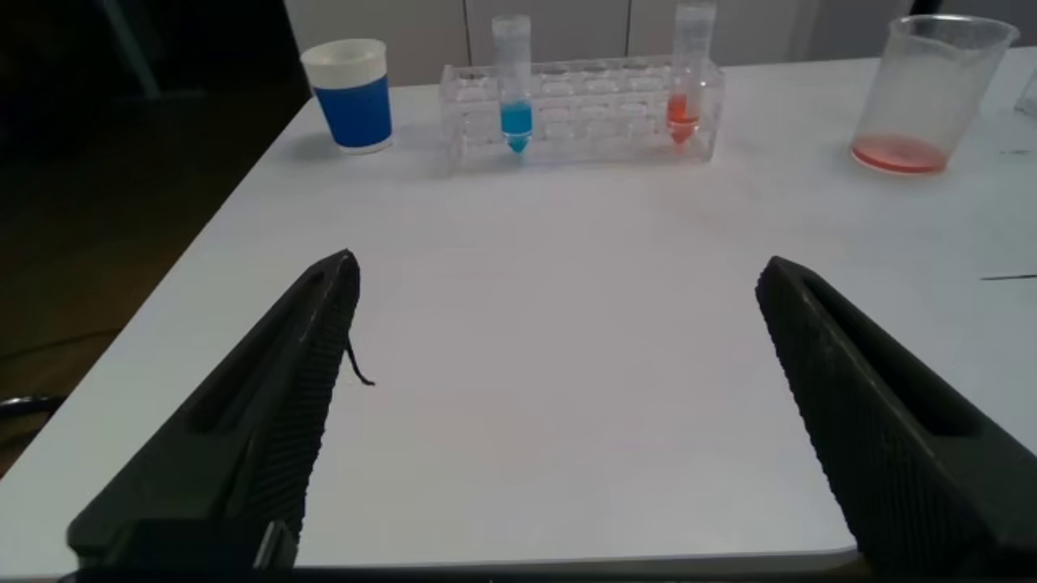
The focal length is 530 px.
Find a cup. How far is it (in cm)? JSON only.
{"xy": [344, 63], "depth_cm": 45.4}
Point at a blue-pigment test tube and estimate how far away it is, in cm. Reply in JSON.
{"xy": [509, 25], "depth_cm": 41.4}
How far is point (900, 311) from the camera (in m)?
0.31
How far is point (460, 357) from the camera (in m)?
0.30
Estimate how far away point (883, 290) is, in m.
0.33
